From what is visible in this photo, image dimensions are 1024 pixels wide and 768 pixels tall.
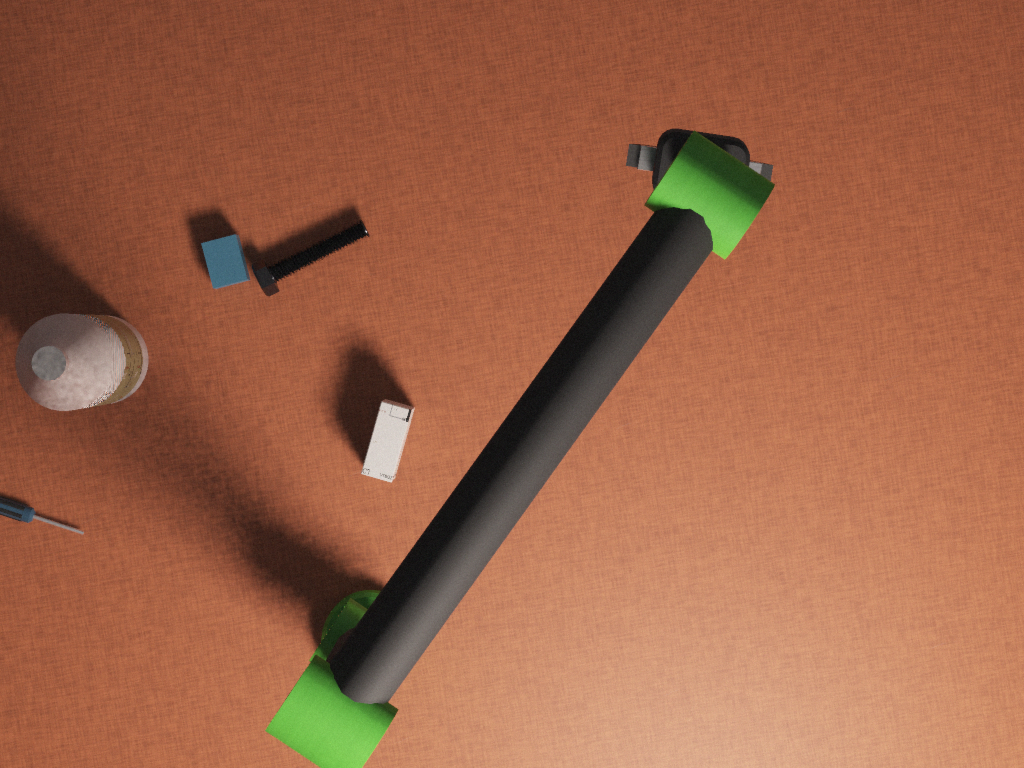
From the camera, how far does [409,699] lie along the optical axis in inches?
103.37

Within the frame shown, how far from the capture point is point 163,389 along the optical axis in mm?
2620

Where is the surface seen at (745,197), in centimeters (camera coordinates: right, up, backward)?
(18.3, 14.6, -206.9)

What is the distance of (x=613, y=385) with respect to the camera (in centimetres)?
208.0

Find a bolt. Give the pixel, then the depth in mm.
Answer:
(305, 258), 2596 mm

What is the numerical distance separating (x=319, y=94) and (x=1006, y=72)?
67.9 centimetres

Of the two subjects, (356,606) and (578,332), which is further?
(356,606)

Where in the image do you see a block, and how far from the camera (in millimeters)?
[225, 261], 2587 millimeters

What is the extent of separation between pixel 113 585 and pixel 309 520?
205 millimetres

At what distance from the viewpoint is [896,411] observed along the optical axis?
2620mm

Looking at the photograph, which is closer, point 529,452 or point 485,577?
point 529,452

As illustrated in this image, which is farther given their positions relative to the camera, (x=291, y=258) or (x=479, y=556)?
(x=291, y=258)

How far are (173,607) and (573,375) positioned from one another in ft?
2.365

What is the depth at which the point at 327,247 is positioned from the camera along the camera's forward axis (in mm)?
2596

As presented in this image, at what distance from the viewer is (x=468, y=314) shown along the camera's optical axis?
103.08 inches

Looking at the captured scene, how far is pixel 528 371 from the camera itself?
261.9 centimetres

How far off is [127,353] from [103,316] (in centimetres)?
7.1

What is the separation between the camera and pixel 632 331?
6.779 ft

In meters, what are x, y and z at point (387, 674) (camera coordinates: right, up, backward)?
(-0.096, -0.223, -2.035)
